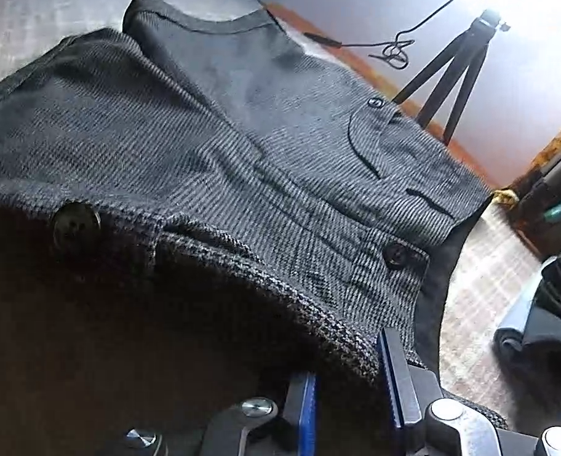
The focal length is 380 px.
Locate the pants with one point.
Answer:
[243,192]

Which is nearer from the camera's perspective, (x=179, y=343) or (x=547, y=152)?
(x=179, y=343)

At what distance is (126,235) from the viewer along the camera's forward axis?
107 millimetres

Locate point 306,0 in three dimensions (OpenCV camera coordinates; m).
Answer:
(0.033, -0.431, 0.629)

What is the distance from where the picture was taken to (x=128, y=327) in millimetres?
162

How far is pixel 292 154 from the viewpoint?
10.77 inches

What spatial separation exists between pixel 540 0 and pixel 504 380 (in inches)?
17.01

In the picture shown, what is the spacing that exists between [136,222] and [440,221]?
21.6 centimetres

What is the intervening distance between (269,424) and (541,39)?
0.495 meters

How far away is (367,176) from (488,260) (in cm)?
13.7

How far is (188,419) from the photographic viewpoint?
5.69 inches

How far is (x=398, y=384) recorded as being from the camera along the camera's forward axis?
8.3cm

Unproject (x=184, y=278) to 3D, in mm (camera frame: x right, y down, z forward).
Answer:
(-29, 15, 112)

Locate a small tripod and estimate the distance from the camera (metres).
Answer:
(452, 81), 0.383 metres

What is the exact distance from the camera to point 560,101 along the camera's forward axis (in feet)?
1.137

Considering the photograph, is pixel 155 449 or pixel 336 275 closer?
pixel 155 449

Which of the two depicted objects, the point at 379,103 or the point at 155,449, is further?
the point at 379,103

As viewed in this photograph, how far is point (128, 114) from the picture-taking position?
23.0cm

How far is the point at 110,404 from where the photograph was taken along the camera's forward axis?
0.137 m
